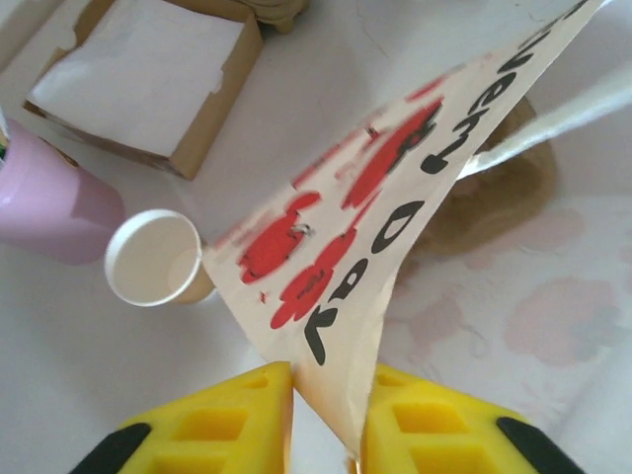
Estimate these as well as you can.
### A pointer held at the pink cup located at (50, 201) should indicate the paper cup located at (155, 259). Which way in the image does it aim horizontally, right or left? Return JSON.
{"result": "right"}

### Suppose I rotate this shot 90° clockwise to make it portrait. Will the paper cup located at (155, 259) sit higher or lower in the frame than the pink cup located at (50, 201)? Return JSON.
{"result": "lower"}

